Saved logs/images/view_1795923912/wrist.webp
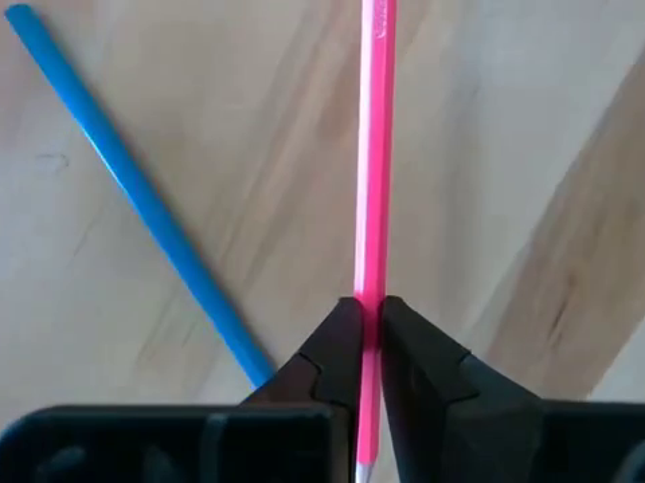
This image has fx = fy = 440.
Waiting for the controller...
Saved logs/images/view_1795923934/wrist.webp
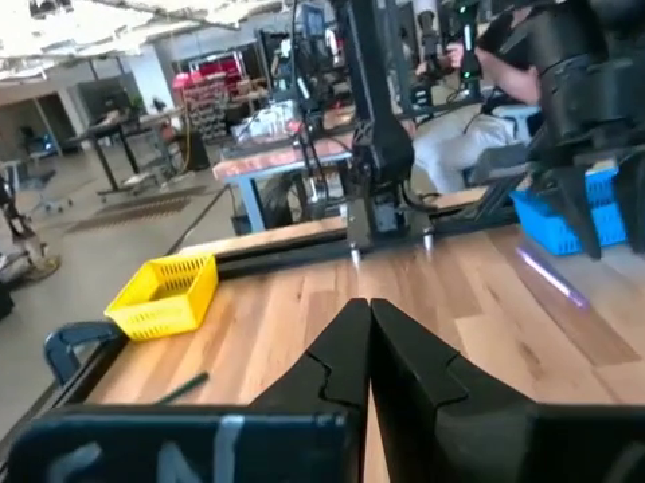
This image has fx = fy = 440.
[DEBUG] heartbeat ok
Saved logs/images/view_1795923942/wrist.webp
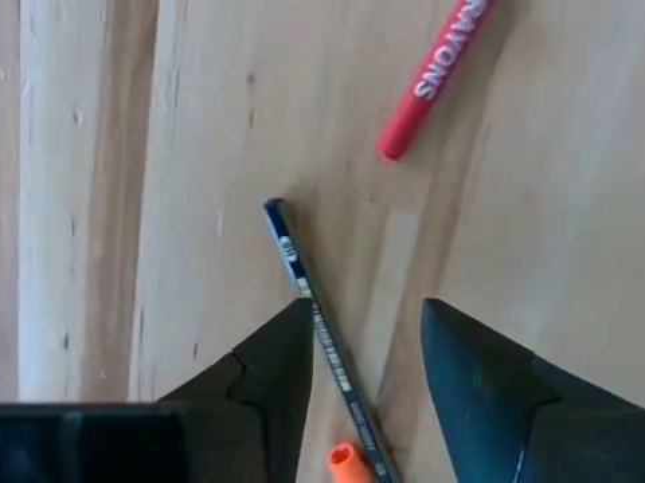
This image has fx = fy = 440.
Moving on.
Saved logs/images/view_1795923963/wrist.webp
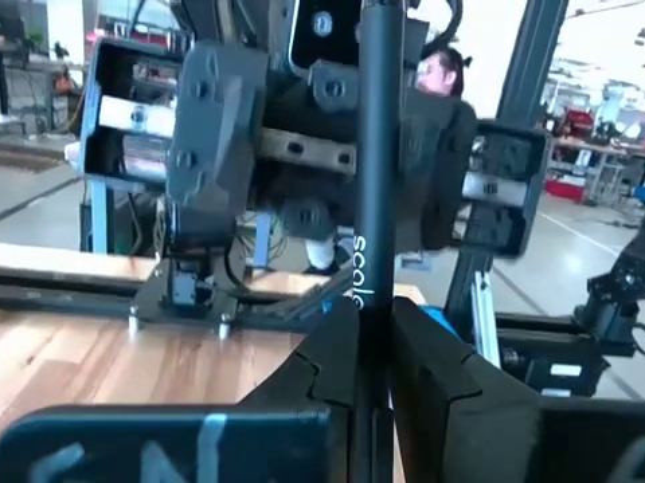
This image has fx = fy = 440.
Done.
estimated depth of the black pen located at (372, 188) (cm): 10.0
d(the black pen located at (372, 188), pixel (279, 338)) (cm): 47.9
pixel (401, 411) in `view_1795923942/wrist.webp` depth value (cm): 15.3
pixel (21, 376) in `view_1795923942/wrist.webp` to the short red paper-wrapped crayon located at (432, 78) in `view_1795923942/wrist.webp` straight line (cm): 18.9
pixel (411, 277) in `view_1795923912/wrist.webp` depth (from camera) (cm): 13.6
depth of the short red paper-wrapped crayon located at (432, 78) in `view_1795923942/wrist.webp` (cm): 12.1
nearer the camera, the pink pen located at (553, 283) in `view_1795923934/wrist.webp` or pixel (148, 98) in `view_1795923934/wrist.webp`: pink pen located at (553, 283) in `view_1795923934/wrist.webp`
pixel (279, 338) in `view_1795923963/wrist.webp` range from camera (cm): 55.5
